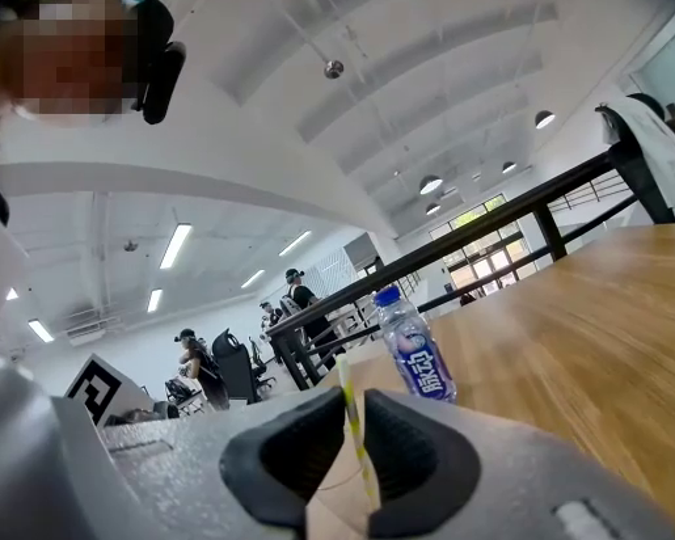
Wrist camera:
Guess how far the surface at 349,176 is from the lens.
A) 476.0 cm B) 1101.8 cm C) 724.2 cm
A) 476.0 cm
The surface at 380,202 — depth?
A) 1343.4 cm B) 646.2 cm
B) 646.2 cm
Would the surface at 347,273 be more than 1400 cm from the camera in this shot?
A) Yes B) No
B) No
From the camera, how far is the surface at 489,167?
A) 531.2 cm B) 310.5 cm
A) 531.2 cm
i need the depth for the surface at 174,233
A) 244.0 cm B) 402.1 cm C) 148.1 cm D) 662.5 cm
A) 244.0 cm
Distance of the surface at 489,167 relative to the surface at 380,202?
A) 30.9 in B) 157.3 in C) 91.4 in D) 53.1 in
B) 157.3 in
